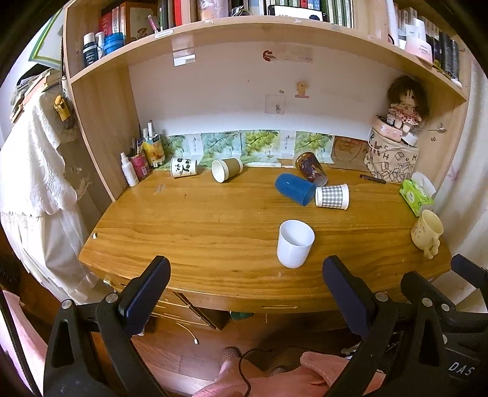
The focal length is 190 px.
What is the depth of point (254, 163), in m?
0.673
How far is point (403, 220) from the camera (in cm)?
42.8
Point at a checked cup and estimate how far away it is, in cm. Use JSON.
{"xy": [332, 196], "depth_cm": 44.8}
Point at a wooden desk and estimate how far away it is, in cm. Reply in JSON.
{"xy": [195, 231], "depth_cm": 44.9}
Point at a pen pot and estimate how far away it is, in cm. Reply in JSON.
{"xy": [139, 161], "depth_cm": 60.6}
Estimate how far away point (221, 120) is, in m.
0.642
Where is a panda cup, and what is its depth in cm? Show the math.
Location: (183, 167)
Edge pixels: (169, 167), (197, 168)
Span in the image = √((197 - 169)² + (168 - 167)²) = 28 px
Actual span ≈ 9.4 cm
Distance from the camera = focal length · actual span / span in the image = 190 · 9.4 / 28 = 63.8 cm
